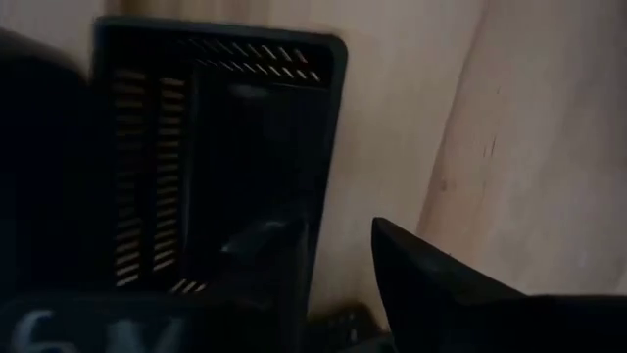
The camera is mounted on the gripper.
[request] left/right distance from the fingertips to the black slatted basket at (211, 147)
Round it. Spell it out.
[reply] Left by three inches.
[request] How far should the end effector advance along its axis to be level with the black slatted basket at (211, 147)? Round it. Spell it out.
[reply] Four inches.
